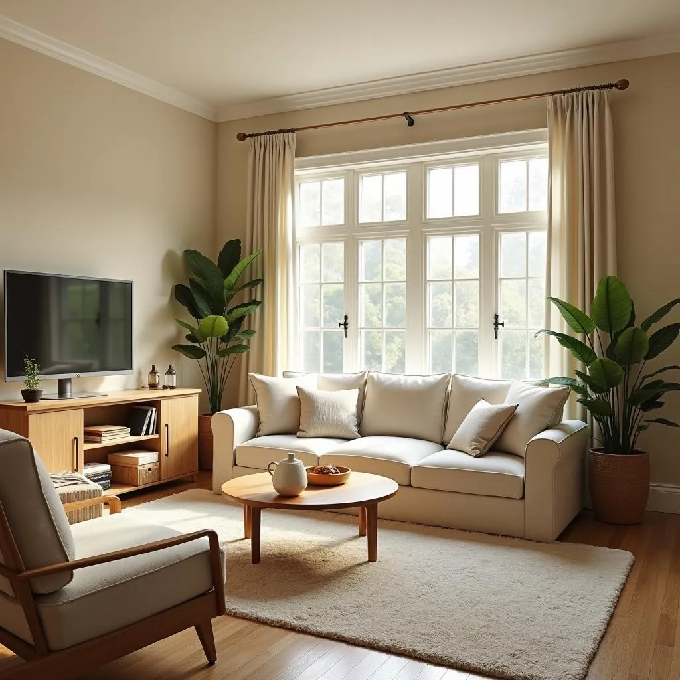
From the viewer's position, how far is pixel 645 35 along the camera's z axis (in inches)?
176

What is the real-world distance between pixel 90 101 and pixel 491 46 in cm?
288

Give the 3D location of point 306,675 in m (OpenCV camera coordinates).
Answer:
(-0.12, 1.17, 2.37)

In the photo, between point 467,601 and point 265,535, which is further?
point 265,535

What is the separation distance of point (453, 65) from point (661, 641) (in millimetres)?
4019

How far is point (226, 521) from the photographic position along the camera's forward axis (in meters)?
4.21

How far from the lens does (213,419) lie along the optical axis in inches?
193

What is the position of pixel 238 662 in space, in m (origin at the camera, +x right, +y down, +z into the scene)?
(-0.37, 1.17, 2.47)

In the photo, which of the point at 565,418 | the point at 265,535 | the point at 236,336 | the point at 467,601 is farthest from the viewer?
the point at 236,336

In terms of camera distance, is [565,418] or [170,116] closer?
[565,418]

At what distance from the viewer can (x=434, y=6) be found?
160 inches

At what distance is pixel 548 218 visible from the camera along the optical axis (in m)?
4.77

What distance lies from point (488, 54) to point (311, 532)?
348 centimetres

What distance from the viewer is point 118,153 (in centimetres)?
520

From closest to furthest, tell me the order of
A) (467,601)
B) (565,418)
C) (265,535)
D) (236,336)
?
1. (467,601)
2. (265,535)
3. (565,418)
4. (236,336)

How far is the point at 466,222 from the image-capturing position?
5199 millimetres

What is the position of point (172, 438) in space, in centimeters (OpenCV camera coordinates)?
(-126, 74, 514)

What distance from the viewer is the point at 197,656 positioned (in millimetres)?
2520

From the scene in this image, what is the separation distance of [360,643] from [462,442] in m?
1.90

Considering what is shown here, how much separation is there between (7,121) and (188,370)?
94.9 inches

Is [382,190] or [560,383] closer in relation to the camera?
[560,383]

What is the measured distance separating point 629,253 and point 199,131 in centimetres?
371

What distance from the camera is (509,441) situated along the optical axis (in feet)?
13.9
